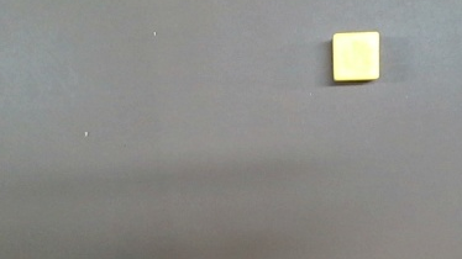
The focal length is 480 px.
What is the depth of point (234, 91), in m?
0.583
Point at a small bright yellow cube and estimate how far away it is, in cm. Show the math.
Position in the image: (355, 49)
Edges: (356, 32), (356, 80)
Size in the image = 80 − 32 = 48 px
Real size ≈ 5.3 cm
Depth = focal length × real size / size in the image = 480 × 5.3 / 48 = 53.0 cm
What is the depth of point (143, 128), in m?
0.598
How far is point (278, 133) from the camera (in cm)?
59.1
